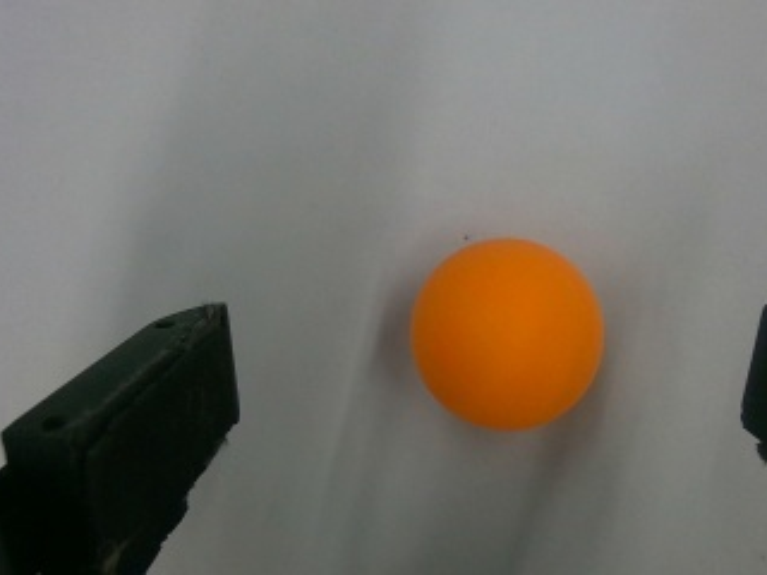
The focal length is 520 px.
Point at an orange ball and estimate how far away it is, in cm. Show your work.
Location: (509, 312)
Endpoints: (411, 335), (602, 335)
Size in pixels = 602 − 411 = 191 px
Physical size ≈ 4.1 cm
Depth = focal length × physical size ÷ size in pixels = 520 × 4.1 ÷ 191 = 11.2 cm
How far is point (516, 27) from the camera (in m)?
0.147
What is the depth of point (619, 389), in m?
0.137
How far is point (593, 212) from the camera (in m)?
0.141
